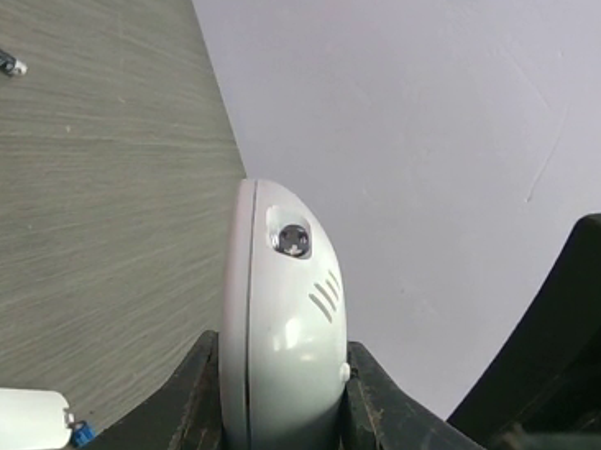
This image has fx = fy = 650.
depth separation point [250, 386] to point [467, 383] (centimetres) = 68.2
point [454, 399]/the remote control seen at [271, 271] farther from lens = point [454, 399]
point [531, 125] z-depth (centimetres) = 73.7
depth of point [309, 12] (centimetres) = 76.5
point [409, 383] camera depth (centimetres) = 78.4
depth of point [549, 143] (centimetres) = 73.6
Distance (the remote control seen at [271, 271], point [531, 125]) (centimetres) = 70.7
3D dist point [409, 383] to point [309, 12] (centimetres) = 45.8
